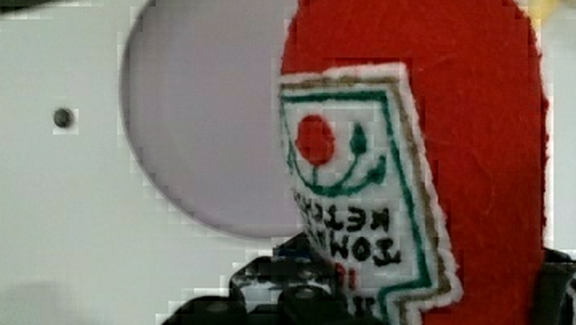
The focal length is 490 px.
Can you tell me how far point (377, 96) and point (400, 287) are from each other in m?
0.048

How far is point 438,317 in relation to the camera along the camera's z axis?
0.419 ft

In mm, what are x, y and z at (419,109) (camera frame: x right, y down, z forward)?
(31, -12, 115)

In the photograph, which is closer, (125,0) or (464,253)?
(464,253)

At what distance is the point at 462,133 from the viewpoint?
11.6 cm

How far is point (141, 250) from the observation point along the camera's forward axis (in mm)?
435

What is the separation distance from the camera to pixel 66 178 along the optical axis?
1.436 feet

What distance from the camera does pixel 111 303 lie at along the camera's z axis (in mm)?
434

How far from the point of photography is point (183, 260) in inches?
17.06

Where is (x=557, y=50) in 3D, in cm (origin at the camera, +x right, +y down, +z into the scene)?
(24.0, -10.0, 43.1)

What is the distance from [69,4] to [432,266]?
1.384 ft

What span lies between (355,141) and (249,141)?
32.2 centimetres

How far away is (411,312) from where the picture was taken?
4.96 inches

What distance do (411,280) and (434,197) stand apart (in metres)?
0.022

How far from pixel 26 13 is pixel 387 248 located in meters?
0.432

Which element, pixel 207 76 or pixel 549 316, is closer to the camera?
pixel 549 316

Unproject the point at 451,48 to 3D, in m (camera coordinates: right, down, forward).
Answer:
(0.038, -0.026, 0.112)

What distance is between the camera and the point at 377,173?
0.396 feet

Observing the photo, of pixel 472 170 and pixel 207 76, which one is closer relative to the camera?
pixel 472 170

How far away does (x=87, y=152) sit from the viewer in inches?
17.24

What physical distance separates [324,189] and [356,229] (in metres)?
0.013
